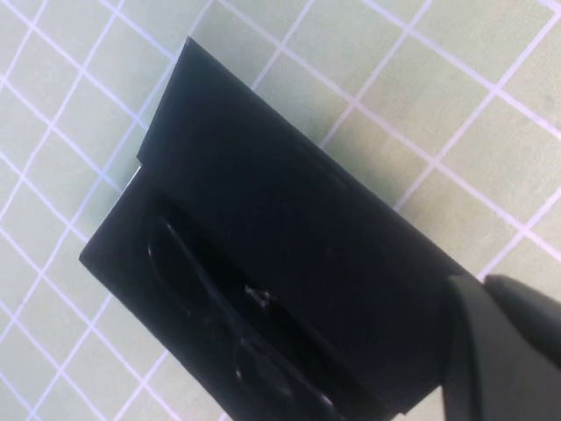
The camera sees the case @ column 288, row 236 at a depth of 229 mm.
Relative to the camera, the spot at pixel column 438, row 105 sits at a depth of 255 mm.
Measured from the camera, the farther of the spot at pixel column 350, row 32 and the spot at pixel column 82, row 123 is the spot at pixel column 82, row 123.
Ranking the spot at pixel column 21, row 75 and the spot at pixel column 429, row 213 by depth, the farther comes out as the spot at pixel column 21, row 75.
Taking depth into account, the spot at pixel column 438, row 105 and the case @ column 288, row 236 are 98 mm apart.
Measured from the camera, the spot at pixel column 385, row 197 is 259 mm away.
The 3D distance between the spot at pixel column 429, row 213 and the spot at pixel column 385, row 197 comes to 22 mm.
